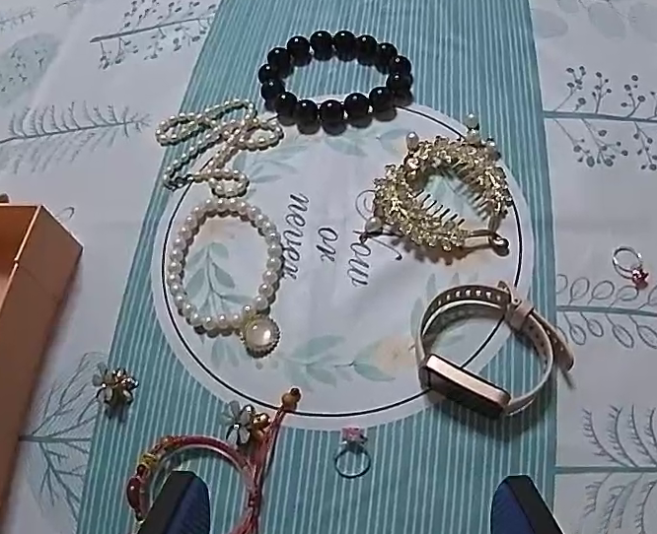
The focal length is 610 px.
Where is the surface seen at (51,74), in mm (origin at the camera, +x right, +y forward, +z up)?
(-224, 440, 162)

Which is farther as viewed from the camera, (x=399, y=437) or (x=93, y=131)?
(x=93, y=131)

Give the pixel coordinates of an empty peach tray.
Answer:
(45,254)

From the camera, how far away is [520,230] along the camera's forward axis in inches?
12.28

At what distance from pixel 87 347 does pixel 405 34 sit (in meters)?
0.286

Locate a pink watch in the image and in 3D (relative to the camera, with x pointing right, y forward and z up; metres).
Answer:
(483, 354), at (0.075, 0.284, -0.041)

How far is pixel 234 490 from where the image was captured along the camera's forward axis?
27.0 centimetres

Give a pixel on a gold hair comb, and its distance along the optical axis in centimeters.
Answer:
(440,207), 32.3 centimeters

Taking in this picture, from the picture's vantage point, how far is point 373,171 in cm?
34.2

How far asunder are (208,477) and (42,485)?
3.85 inches

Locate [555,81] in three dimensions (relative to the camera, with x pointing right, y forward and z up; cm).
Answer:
(14.4, 35.8, 12.3)

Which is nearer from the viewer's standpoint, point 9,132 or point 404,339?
point 404,339

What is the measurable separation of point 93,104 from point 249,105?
12.7cm

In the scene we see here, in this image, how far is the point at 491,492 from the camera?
25.3 cm

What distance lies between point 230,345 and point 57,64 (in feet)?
1.004

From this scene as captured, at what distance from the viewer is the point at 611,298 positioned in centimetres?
28.7

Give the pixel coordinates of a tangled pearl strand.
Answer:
(213, 143)

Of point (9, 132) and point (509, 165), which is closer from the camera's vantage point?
point (509, 165)

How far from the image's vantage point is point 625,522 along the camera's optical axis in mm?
235

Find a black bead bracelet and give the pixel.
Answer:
[336, 79]

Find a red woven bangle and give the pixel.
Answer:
(213, 471)

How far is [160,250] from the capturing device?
0.339m

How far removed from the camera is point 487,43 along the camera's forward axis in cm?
38.1
